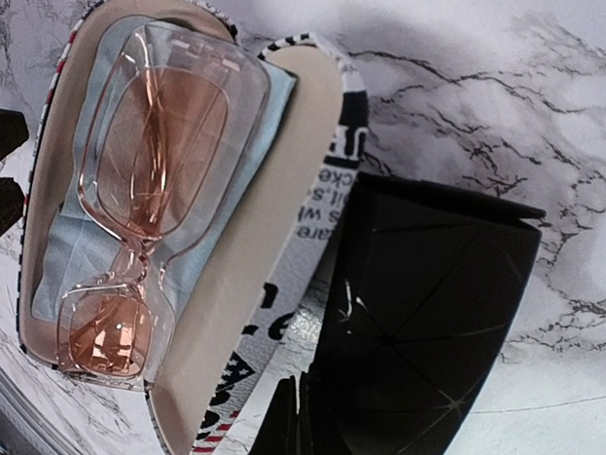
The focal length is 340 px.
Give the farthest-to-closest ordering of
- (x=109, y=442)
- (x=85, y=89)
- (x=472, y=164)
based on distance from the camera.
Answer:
(x=109, y=442), (x=472, y=164), (x=85, y=89)

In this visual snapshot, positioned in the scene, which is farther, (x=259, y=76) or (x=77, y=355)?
(x=77, y=355)

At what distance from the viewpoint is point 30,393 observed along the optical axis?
21.1 cm

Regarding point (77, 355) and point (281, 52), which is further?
point (77, 355)

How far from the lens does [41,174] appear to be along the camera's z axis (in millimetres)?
80

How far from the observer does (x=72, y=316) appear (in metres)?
0.106

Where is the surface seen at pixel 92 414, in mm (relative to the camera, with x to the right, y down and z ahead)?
(-149, 135, 182)

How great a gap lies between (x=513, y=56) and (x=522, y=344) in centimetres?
10.3

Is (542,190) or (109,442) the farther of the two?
(109,442)

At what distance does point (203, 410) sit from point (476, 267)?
83mm

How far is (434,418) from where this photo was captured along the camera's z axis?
0.082 m

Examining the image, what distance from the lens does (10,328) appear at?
193 mm

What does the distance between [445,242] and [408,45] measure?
0.065 m

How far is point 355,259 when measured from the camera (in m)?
0.083

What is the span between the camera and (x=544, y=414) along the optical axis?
0.350ft

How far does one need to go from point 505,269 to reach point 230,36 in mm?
102

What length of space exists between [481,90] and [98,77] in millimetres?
117

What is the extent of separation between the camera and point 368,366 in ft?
0.273

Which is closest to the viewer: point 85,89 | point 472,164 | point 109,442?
point 85,89

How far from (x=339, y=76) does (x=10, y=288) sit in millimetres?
263

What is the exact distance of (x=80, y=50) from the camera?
2.71 inches

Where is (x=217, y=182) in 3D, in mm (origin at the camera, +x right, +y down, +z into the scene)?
(-26, -13, 99)

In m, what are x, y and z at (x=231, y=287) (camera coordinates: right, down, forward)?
(-0.023, 0.019, 0.104)
